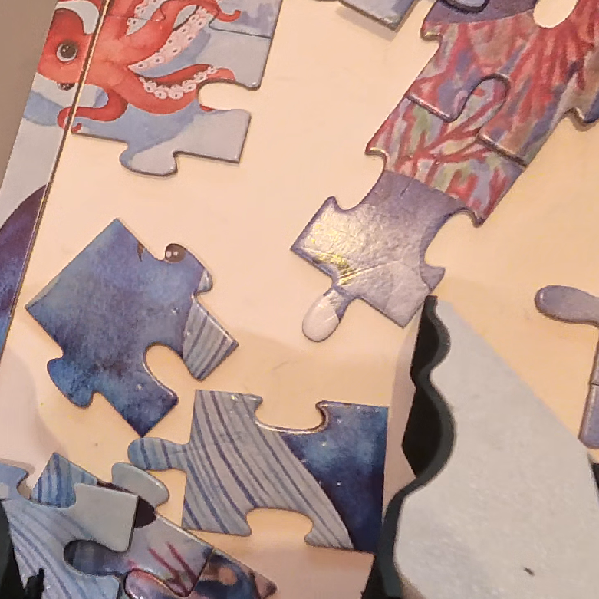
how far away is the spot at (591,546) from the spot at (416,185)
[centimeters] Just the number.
10.3

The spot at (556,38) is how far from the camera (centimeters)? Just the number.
17.1

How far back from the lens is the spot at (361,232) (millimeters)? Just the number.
161

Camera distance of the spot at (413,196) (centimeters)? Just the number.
16.3

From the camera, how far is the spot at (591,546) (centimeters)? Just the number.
7.8

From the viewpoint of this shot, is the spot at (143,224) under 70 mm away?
no

